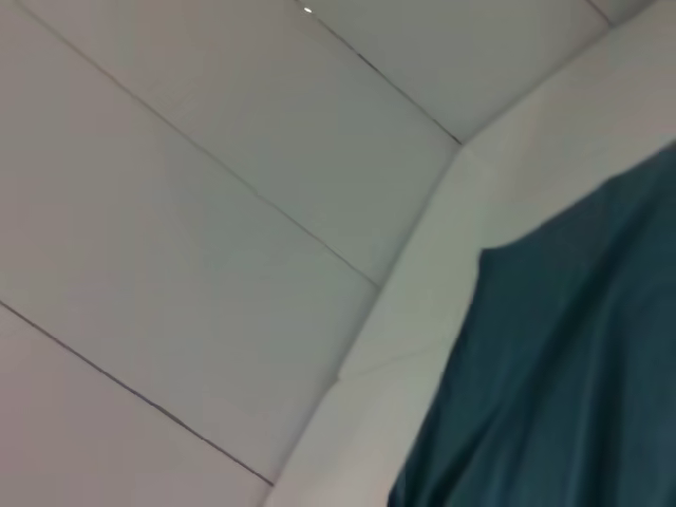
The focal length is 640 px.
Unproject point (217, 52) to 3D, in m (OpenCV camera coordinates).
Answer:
(-0.231, -0.373, 1.173)

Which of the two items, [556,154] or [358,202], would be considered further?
[358,202]

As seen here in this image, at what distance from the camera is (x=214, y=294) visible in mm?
1027

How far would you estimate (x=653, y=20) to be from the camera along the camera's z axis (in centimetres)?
89.1

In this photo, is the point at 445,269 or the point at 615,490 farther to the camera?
the point at 445,269

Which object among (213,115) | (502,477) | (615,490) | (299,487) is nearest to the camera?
(615,490)

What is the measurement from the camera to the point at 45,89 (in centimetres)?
101.2

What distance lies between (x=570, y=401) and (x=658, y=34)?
0.585 metres

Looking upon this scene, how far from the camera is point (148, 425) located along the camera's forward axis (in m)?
0.921

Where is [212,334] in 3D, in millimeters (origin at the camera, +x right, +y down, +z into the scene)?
(-206, 122, 1004)

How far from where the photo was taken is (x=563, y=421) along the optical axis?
479mm

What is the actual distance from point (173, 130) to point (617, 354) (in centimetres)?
83.8

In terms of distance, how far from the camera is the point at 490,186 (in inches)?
40.22

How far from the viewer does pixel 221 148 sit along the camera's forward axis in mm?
1118

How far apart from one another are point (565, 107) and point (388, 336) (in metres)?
0.433

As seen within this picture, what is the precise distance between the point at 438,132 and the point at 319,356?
0.567 meters

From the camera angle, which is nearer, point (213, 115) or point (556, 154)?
point (556, 154)

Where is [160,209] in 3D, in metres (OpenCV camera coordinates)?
(-0.296, -0.076, 1.032)

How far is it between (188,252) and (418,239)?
0.413m

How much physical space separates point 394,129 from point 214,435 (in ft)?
2.282

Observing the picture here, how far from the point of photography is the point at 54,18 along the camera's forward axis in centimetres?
105.0

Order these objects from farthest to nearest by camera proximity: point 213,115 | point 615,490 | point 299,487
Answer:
point 213,115, point 299,487, point 615,490

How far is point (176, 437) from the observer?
93.3 cm
